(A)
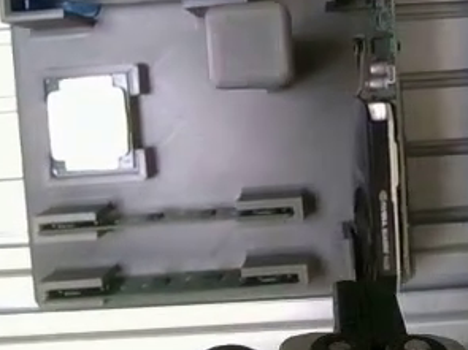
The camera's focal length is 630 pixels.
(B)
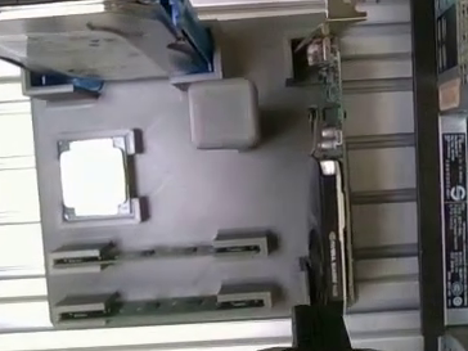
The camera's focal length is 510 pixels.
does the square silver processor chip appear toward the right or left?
Left.
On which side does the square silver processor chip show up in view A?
Left.
